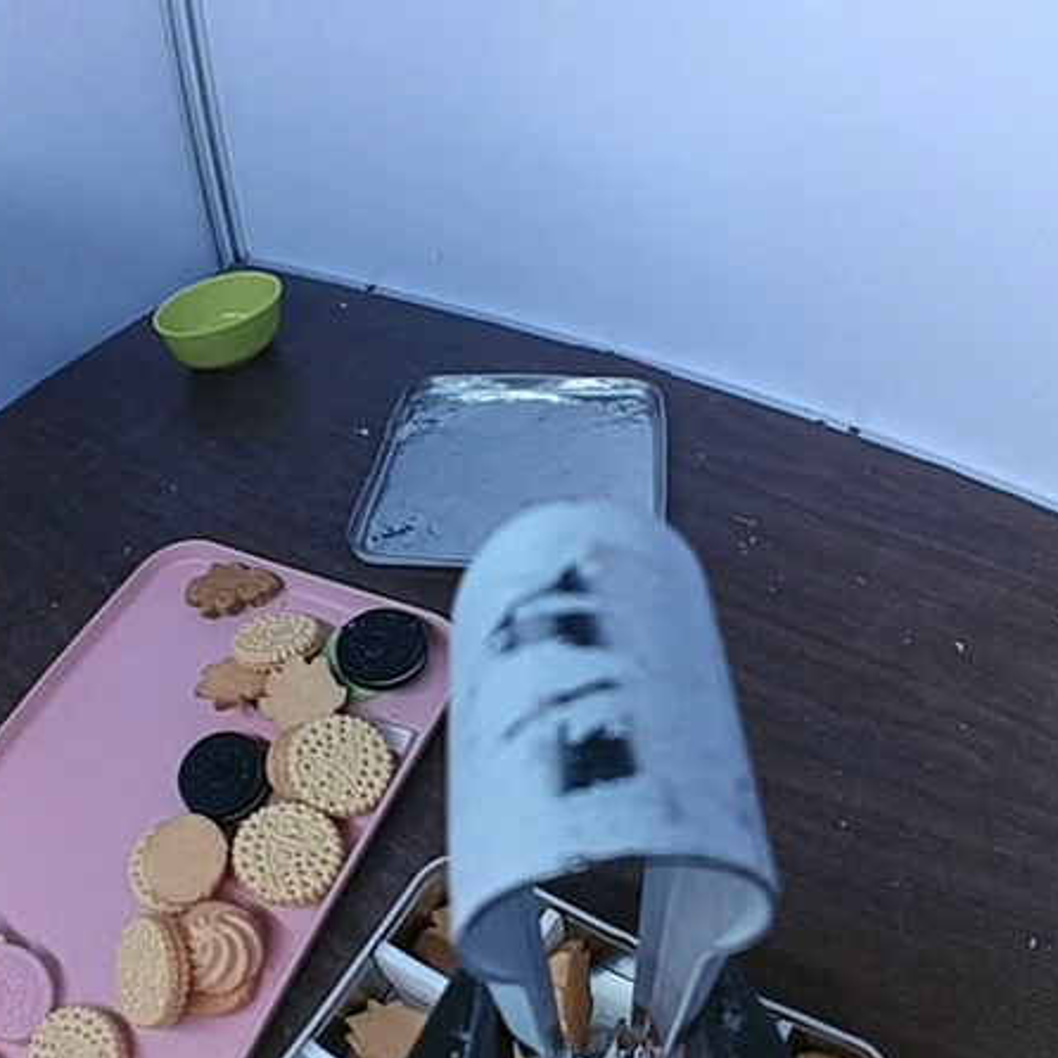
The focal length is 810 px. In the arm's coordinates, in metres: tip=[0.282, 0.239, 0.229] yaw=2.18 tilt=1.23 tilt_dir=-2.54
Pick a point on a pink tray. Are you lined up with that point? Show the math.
Pink tray: pixel (24, 848)
Where the gripper would land if it went straight down: (601, 994)
Gap right in the image ~ -0.279 m
Gap up in the image ~ 0.103 m
Image right, in the arm's axes = (cos(yaw), sin(yaw)) = (cos(2.18), sin(2.18)) = (-0.572, 0.820)
Image up, in the arm's axes = (-sin(yaw), cos(yaw)) = (-0.820, -0.572)
Move = gap right * image right + gap up * image up = -0.279 * (-0.572, 0.820) + 0.103 * (-0.820, -0.572) = (0.075, -0.288) m
New position = tip + move = (0.282, 0.239) + (0.075, -0.288) = (0.357, -0.049) m
Length of the move = sqrt(0.075**2 + (-0.288)**2) = 0.298 m
Lined up (within 0.02 m)? 0.298 >= 0.02, so no
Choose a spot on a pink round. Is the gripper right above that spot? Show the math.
Pink round: pixel (10, 990)
Where the gripper would land if it went straight down: (601, 994)
Gap right in the image ~ -0.251 m
Gap up in the image ~ 0.029 m
Image right, in the arm's axes = (cos(yaw), sin(yaw)) = (cos(2.18), sin(2.18)) = (-0.572, 0.820)
Image up, in the arm's axes = (-sin(yaw), cos(yaw)) = (-0.820, -0.572)
Move = gap right * image right + gap up * image up = -0.251 * (-0.572, 0.820) + 0.029 * (-0.820, -0.572) = (0.120, -0.222) m
New position = tip + move = (0.282, 0.239) + (0.120, -0.222) = (0.402, 0.017) m
Length of the move = sqrt(0.120**2 + (-0.222)**2) = 0.252 m
Lined up (within 0.02 m)? 0.252 >= 0.02, so no
